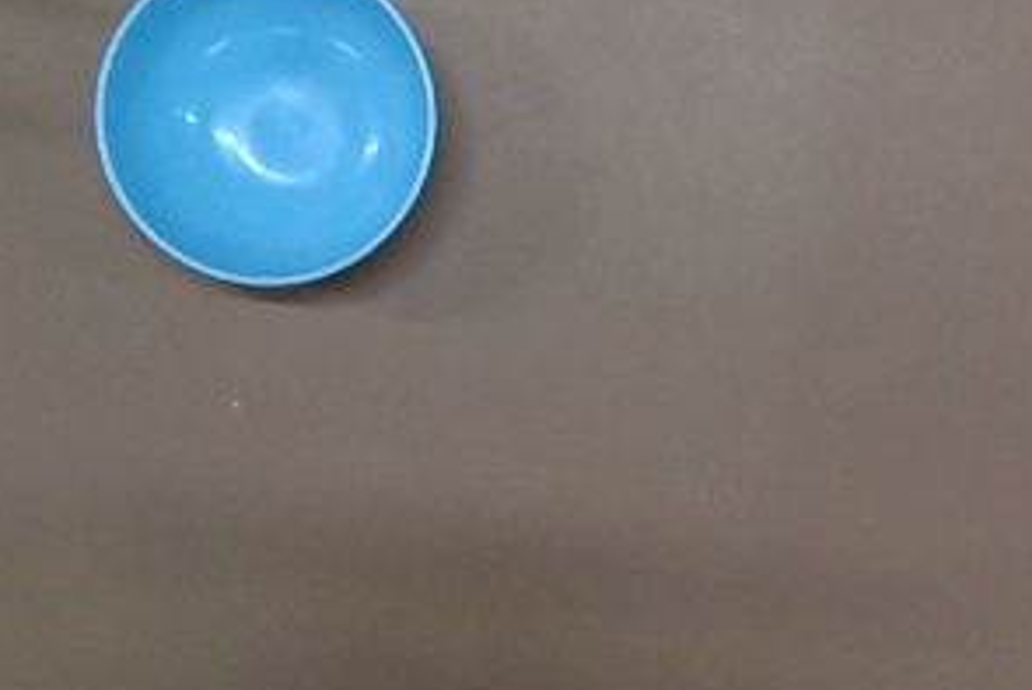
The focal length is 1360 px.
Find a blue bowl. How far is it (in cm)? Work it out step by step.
Position in the image: (264, 82)
Edges: (96, 117), (435, 117)
Size in the image = 435 − 96 = 339 px
Physical size ≈ 13.4 cm
Distance from the camera = focal length × physical size / size in the image = 1360 × 13.4 / 339 = 53.8 cm
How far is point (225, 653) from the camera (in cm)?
60.1
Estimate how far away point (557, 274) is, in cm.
60.0
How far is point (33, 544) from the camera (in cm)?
59.3
